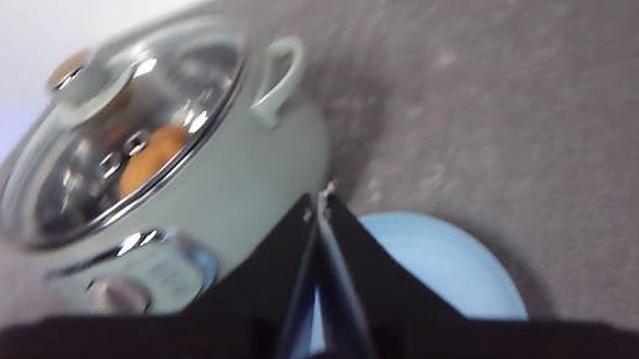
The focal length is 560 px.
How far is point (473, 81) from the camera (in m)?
0.464
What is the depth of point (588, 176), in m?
0.349
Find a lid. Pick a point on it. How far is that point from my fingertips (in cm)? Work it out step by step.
Where the fingertips would meet: at (317, 207), depth ≈ 13.4 cm
Lid: at (135, 107), depth ≈ 50.7 cm
Forward = object depth - fingertip depth = 50.7 - 13.4 = 37.3 cm
Right of the fingertips ≈ -16.5 cm
Down from the fingertips ≈ -1.8 cm
Total distance = √(forward² + right² + down²) = √(37.3² + (-16.5)² + (-1.8)²) = 40.8 cm
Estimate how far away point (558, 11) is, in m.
0.465
